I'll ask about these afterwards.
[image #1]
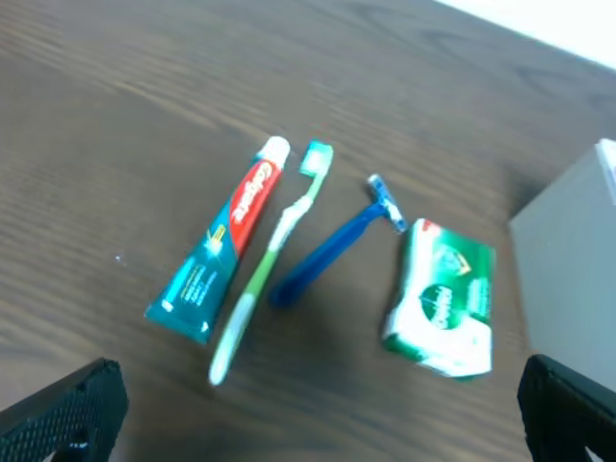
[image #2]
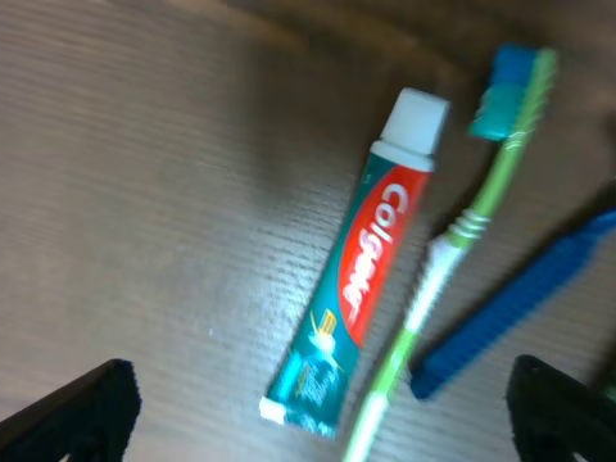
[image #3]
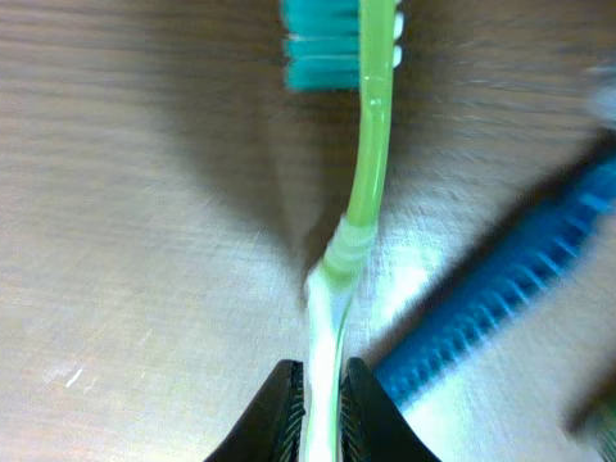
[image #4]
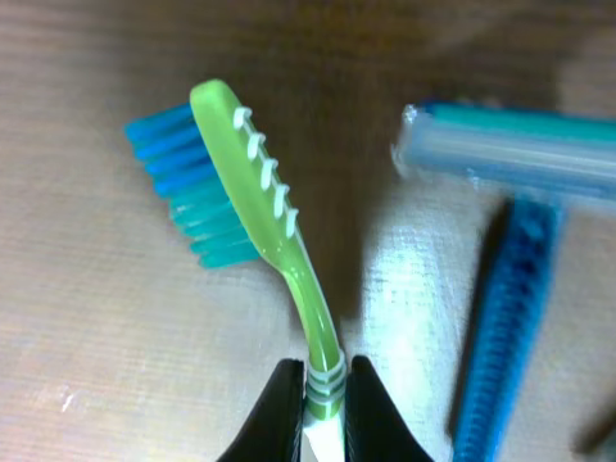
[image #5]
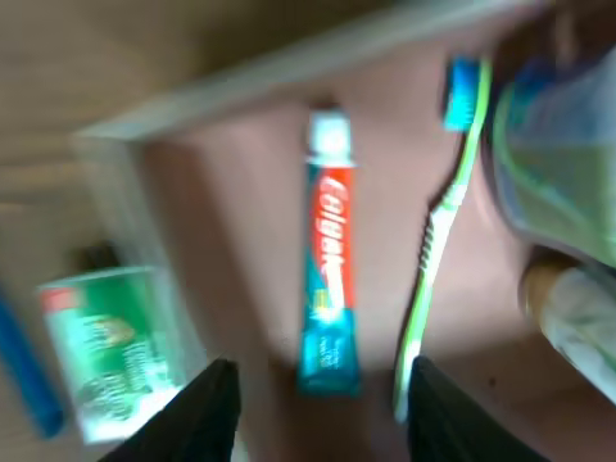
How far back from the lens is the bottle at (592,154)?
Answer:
115 mm
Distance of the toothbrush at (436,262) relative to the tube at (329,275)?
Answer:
58 mm
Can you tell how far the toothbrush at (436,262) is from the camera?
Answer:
215 mm
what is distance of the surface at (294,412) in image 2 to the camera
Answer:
181 mm
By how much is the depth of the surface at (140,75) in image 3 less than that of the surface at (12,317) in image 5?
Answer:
148 mm
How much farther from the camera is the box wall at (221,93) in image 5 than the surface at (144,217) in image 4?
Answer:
117 mm
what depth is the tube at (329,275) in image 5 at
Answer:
204 mm
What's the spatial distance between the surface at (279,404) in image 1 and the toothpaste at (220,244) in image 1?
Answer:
91 mm
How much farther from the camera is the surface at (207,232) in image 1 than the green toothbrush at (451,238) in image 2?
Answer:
82 mm
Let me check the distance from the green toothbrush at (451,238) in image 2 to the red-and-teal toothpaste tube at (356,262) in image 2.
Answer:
39 mm
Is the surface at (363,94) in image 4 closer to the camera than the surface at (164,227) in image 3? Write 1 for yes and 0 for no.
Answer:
1
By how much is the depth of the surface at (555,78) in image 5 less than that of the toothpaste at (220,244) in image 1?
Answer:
89 mm
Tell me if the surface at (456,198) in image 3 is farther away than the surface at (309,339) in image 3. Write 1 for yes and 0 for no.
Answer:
0
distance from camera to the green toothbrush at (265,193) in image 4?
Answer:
76 mm
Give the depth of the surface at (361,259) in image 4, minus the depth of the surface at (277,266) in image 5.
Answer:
-131 mm
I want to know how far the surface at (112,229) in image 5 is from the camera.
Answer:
222 mm
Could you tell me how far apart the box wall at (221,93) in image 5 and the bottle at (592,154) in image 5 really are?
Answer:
158 mm
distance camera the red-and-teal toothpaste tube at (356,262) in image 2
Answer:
149 mm
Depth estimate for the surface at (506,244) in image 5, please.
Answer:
212 mm
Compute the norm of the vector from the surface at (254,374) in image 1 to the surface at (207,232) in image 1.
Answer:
83 mm
